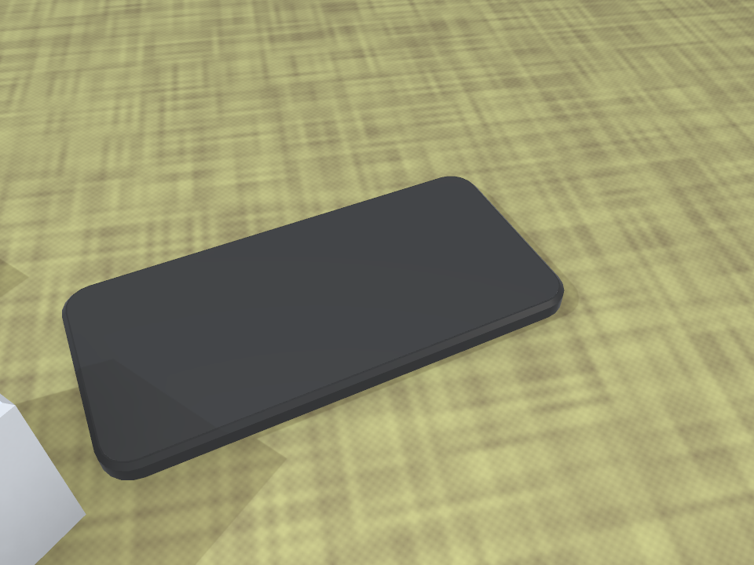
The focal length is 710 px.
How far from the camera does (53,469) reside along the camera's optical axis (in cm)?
16.5

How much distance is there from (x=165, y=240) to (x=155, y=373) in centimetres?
6.7

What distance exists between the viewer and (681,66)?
0.342 m

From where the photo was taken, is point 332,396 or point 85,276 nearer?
point 332,396

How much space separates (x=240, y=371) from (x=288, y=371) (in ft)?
0.046

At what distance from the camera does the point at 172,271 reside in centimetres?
23.4

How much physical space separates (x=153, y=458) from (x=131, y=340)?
0.042 meters

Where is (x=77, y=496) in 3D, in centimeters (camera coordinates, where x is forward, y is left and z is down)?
(18.8, 7.9, 5.7)

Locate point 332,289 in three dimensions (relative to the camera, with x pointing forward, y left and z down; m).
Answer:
(0.228, 0.014, 0.002)

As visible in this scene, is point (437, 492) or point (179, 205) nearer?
point (437, 492)

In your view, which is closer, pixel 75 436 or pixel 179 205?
pixel 75 436

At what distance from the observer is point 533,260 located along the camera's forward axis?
238 millimetres

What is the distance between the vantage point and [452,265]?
0.236 m

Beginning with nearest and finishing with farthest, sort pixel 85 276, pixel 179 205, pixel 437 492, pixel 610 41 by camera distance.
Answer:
pixel 437 492 → pixel 85 276 → pixel 179 205 → pixel 610 41

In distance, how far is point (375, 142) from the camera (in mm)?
298

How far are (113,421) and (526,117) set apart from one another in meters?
0.212

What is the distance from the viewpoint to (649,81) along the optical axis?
1.090ft

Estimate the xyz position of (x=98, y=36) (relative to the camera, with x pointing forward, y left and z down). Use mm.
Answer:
(359, 141, -124)

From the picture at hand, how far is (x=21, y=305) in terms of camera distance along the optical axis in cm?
23.4

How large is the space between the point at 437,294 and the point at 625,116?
145mm

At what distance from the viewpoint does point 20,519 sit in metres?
0.163

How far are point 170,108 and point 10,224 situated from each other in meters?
0.088

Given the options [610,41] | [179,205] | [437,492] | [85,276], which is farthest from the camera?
[610,41]
